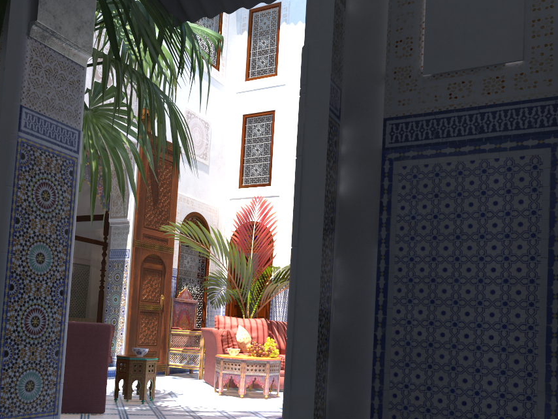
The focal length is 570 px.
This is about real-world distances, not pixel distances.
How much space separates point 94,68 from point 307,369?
1680mm

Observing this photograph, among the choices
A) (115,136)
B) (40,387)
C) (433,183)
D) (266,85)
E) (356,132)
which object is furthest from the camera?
(266,85)

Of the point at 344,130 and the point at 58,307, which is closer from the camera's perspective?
the point at 344,130

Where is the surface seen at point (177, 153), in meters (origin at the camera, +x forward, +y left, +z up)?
(2.86, 0.50, 0.27)

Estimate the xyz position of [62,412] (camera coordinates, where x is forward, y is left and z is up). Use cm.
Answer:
(314, 125, -116)

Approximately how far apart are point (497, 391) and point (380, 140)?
0.77 meters

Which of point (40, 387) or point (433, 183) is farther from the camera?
point (40, 387)

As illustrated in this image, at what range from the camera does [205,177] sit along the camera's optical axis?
280 inches

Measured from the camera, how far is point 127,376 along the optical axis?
382cm

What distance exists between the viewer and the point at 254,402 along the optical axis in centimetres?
427

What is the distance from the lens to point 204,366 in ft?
18.2

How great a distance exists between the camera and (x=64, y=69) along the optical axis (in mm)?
2240

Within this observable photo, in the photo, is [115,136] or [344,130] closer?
[344,130]

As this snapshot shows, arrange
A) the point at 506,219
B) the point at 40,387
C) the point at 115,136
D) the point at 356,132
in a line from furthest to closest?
the point at 115,136 → the point at 40,387 → the point at 356,132 → the point at 506,219

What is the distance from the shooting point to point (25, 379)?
194 cm

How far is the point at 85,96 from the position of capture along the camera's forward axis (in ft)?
17.8

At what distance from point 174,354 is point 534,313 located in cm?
514

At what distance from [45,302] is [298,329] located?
1.13m

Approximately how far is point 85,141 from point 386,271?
302 centimetres

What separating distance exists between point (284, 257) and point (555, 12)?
5553 millimetres

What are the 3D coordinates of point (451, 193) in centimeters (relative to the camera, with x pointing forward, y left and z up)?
(157, -46, 4)

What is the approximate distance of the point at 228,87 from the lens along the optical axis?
770cm

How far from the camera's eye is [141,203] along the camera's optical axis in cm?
590
